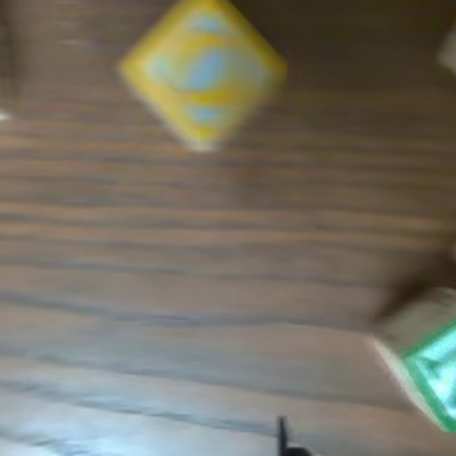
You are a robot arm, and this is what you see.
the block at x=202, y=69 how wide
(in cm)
about 3.4 centimeters
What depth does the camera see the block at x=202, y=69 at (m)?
about 0.157 meters
